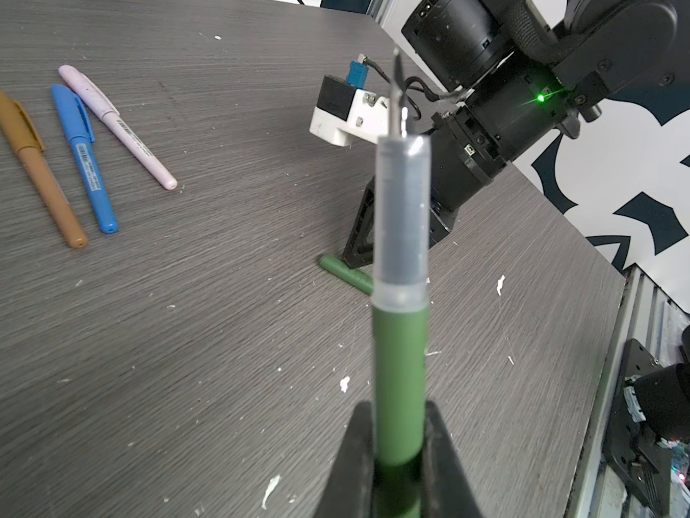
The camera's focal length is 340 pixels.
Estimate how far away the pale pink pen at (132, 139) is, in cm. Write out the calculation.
Physical size ≈ 14.3 cm
Edges: (63, 65), (176, 186)
Apparent size = √((176 - 63)² + (186 - 65)²) = 166 px
Distance from the camera = focal length · physical size / apparent size = 340 · 14.3 / 166 = 29.3 cm
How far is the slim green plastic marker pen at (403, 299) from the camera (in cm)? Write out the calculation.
Physical size ≈ 1.0 cm
Edges: (371, 299), (428, 300)
Apparent size = √((428 - 371)² + (300 - 299)²) = 57 px
Distance from the camera = focal length · physical size / apparent size = 340 · 1.0 / 57 = 6.0 cm
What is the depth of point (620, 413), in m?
0.370
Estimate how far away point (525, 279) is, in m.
0.454
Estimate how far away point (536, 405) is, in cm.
33.9
